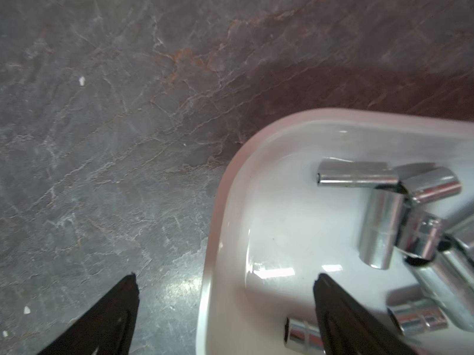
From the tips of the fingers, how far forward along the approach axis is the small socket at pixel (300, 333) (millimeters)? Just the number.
27
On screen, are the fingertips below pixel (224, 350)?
no
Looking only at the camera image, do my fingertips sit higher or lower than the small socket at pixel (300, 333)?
higher
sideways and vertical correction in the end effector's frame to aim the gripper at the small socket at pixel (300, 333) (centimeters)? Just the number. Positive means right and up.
[+6.1, -9.0]
